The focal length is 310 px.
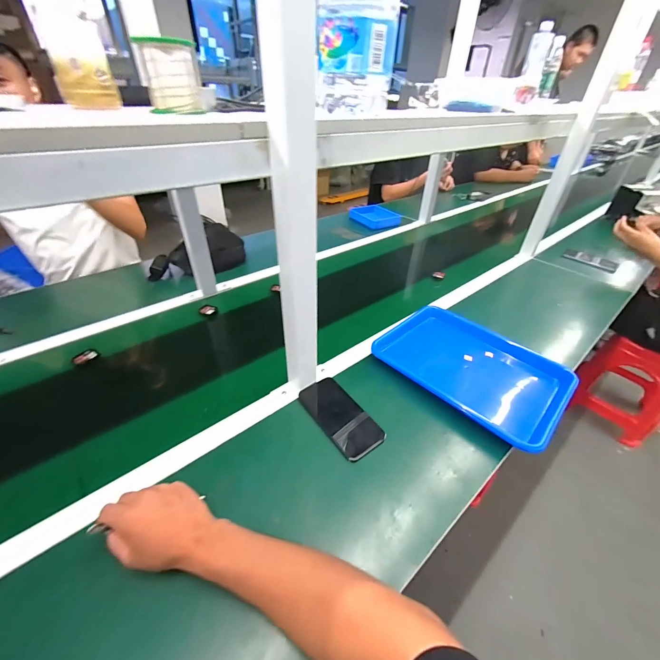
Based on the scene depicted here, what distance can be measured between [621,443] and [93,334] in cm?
181.1

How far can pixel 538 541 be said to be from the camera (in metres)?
0.96

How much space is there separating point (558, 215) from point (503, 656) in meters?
2.53

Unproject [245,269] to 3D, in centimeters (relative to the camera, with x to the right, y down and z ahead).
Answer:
(-27.3, -19.4, 98.7)

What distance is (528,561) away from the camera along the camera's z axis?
0.93 meters

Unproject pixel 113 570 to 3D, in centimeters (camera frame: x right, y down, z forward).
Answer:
(-25.4, 28.2, 35.9)

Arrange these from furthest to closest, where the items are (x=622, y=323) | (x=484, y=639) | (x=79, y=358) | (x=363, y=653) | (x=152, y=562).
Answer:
(x=622, y=323), (x=484, y=639), (x=79, y=358), (x=152, y=562), (x=363, y=653)

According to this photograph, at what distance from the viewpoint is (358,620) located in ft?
0.87

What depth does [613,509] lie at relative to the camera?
1.02m

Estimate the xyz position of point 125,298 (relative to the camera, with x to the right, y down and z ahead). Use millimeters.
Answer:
(-648, -99, 973)

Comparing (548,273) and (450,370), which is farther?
(548,273)

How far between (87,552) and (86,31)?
24.47 inches

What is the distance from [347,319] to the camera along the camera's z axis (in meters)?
0.88

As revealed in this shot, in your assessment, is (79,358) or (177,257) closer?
(79,358)

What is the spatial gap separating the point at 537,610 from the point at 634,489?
54.2 cm

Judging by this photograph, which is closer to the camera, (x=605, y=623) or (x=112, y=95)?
(x=112, y=95)

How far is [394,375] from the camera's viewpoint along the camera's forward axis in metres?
0.61

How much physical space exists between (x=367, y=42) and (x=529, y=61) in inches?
40.36

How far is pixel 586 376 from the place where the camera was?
1.27 metres

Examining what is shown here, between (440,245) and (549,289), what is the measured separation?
954 mm

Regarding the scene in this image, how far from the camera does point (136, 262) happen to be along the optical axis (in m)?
1.00

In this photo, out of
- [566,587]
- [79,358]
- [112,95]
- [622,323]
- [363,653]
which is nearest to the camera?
[363,653]

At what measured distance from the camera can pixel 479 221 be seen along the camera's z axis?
75.69 inches
